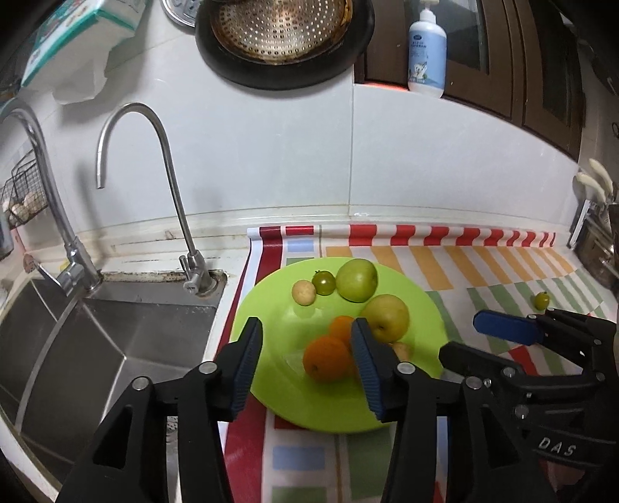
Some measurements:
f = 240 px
closest between point (288, 408) and point (221, 211) - point (288, 408)
front-most of point (175, 325), point (137, 270) - point (175, 325)
line length point (340, 187) to point (130, 348) - 37.9 cm
point (340, 187) depth - 34.1 cm
Distance (point (175, 325), point (288, 408)) - 19.7 cm
true distance point (236, 233) to point (221, 211) - 4.4 cm
camera proximity point (130, 348) vs point (236, 233) - point (130, 348)
